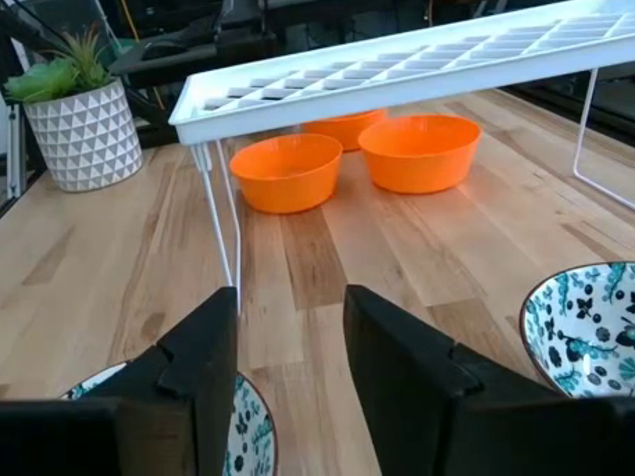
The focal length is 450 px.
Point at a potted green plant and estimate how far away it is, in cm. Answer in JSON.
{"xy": [70, 95], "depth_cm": 59.1}
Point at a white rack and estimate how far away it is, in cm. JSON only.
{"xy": [234, 110], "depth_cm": 25.5}
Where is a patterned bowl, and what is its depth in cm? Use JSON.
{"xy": [603, 317], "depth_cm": 23.3}
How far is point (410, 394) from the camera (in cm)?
6.9
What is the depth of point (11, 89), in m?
0.574
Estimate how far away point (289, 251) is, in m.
0.402
